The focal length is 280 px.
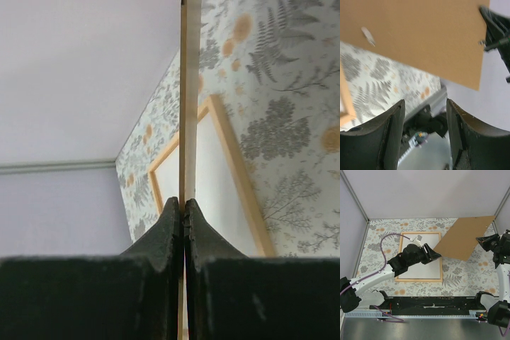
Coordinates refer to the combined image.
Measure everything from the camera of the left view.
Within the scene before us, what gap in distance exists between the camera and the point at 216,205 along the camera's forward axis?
534 mm

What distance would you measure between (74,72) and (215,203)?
0.424 metres

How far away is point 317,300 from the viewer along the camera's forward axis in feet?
0.098

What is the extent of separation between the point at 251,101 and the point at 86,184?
786 millimetres

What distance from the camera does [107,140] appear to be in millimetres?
946

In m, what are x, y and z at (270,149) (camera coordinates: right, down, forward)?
(0.150, -0.030, 0.407)

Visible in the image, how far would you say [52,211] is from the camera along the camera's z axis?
3.205 ft

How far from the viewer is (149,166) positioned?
80.4 cm

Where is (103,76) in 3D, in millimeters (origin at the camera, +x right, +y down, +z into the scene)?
(-156, -220, 663)

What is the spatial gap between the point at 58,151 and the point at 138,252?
3.100 feet

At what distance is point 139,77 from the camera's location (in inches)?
27.19

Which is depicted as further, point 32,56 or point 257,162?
point 32,56

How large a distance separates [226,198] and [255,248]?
104mm

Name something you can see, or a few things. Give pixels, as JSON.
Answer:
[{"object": "board", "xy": [188, 106]}]

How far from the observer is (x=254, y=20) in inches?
16.35

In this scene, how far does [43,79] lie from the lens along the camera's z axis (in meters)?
0.628

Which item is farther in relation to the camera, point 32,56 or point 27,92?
point 27,92

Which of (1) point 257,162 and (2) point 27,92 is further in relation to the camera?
(2) point 27,92
